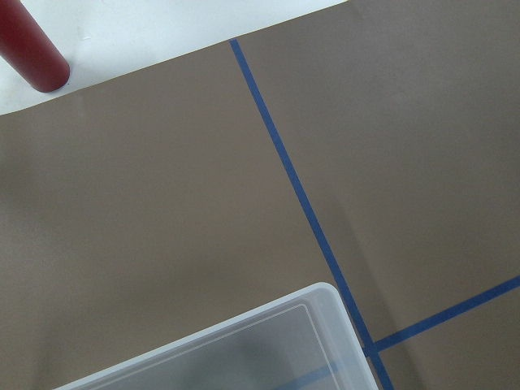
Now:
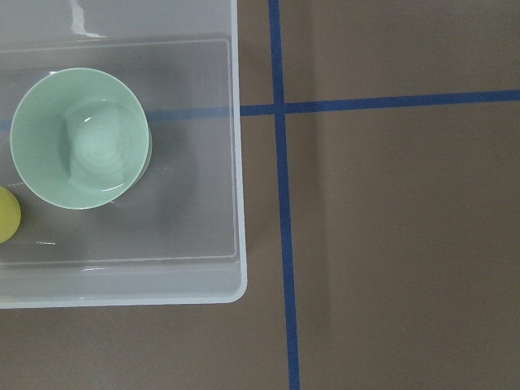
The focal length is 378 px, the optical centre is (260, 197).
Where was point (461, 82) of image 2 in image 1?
[506, 270]
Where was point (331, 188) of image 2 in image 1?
out of view
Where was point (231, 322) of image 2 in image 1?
out of view
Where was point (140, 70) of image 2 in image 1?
[235, 359]
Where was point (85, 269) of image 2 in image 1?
out of view
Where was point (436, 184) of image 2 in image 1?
out of view
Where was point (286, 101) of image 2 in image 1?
[374, 340]
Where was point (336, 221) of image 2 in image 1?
out of view
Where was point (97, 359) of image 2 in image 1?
out of view
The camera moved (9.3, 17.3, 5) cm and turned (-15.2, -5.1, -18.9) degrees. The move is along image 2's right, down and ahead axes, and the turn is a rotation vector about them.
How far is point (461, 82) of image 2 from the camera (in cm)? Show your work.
In image 1: (506, 270)
Lens distortion: small
Corrected for the turn = (506, 270) rotated by (15.2, 5.1, 18.9) degrees = (522, 254)
Shift in y = 254 - 82 = 172 px
Pixels from centre = 254 - 197 = 57 px
Depth = (focal length × move down - pixels from centre × move ahead) / shift = (378 × 17.3 - 57 × 5) / 172 = (6539.4 - 285) / 172 = 6254.4 / 172 = 36.4 cm
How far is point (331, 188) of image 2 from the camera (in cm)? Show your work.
In image 1: out of view, so can't triangulate
Depth ≈ 36.3 cm
